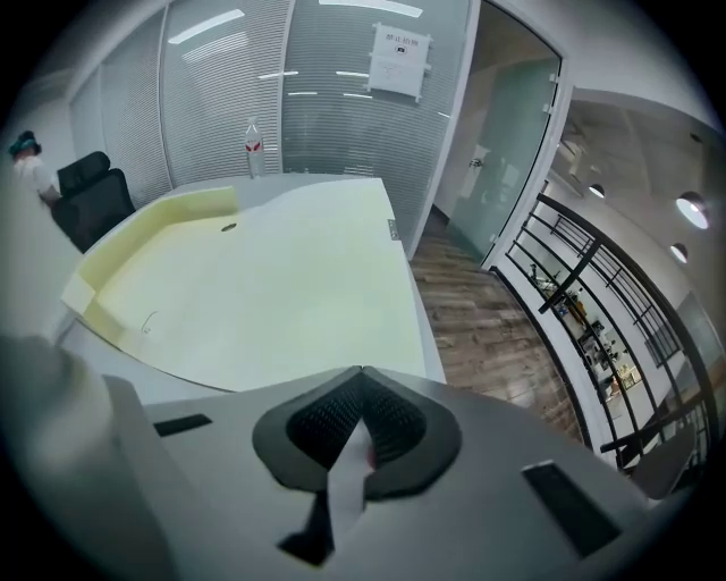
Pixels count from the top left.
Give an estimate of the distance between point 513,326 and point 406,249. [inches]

44.8 in

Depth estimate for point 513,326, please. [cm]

113.6 cm

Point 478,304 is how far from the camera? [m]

1.259 m

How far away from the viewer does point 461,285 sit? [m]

1.403 m

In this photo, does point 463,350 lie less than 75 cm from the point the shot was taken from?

no

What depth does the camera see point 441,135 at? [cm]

85.5 cm

